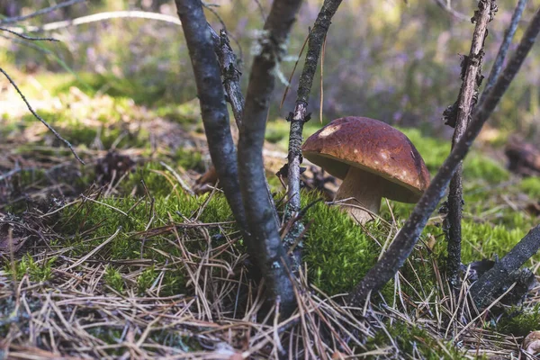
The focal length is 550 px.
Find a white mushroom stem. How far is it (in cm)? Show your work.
Location: (361, 193)
Opposite edges: (358, 168), (364, 223)
Span in the image = √((364 - 358)² + (223 - 168)²) = 55 px
True span ≈ 4.7 cm
Depth = focal length × true span / span in the image = 550 × 4.7 / 55 = 47.0 cm
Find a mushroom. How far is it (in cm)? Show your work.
Location: (368, 163)
Opposite edges: (311, 135), (423, 192)
Span in the image = √((423 - 311)² + (192 - 135)²) = 126 px
True span ≈ 9.6 cm
Depth = focal length × true span / span in the image = 550 × 9.6 / 126 = 41.9 cm
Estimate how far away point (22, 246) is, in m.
0.397
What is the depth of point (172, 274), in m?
0.377
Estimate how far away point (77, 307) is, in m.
0.335
